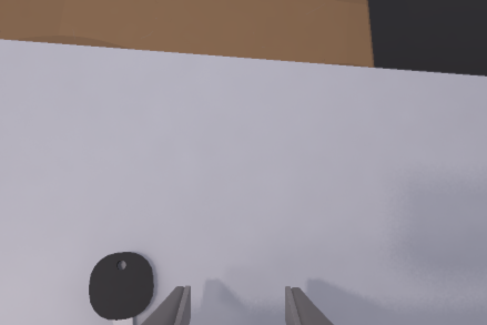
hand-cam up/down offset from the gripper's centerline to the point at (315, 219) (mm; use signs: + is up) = 21
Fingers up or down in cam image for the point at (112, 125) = up
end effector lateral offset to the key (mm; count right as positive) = -50
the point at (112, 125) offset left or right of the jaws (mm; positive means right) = -62
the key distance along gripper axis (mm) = 15
